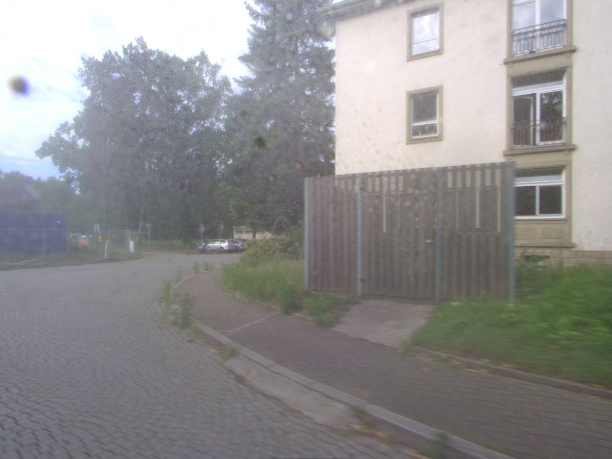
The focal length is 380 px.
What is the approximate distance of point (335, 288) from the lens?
8.01 m

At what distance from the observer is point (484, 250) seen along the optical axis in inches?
265

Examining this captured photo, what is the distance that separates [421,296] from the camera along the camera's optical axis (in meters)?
7.15

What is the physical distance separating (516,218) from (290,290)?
13.8 feet

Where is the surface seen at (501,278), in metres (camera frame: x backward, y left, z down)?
(-6.60, -3.43, 0.82)

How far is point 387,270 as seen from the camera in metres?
7.51

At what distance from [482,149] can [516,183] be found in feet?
32.5

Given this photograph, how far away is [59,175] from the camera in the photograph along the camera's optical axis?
67979mm

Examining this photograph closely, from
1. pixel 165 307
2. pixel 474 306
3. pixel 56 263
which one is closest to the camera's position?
pixel 474 306

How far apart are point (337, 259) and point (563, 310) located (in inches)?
159

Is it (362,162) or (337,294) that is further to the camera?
(362,162)

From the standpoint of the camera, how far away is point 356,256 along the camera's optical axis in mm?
7811

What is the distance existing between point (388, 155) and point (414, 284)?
36.0ft

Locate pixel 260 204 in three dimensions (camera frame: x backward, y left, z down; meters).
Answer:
(-19.80, 2.38, -1.28)

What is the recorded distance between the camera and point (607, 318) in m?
4.65

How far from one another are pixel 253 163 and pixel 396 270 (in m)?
15.0

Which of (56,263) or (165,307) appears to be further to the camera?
(56,263)

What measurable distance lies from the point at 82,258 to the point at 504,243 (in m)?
25.4

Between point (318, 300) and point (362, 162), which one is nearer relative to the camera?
point (318, 300)

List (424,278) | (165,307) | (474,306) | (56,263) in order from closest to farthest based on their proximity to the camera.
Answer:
(474,306), (424,278), (165,307), (56,263)

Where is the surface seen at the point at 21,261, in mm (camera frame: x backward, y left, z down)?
(-20143, 15365, 1658)

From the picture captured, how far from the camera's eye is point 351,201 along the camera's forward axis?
7.85 m

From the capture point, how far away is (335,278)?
315 inches
